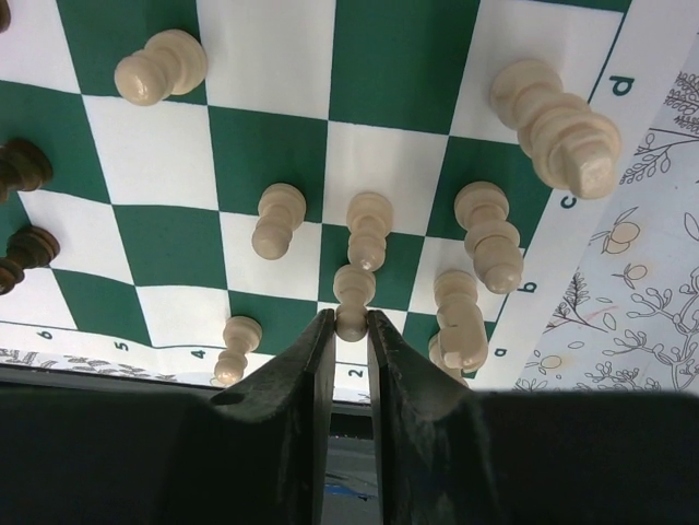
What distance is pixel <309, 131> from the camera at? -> 13.2 centimetres
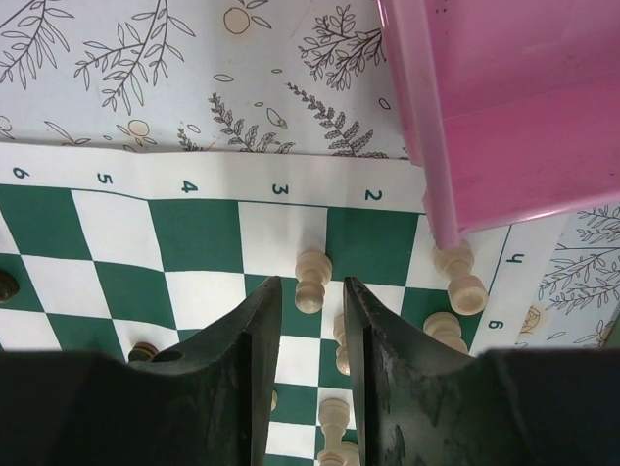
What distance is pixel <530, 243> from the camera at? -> 15.6 centimetres
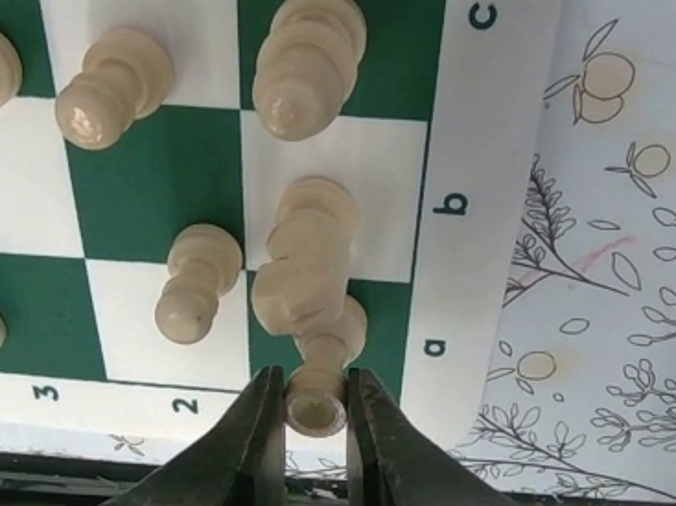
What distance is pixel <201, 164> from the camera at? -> 14.9 centimetres
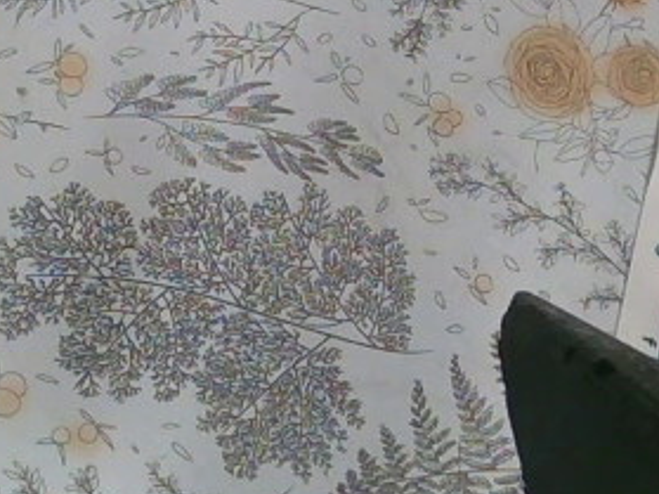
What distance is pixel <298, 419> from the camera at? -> 33.5 centimetres
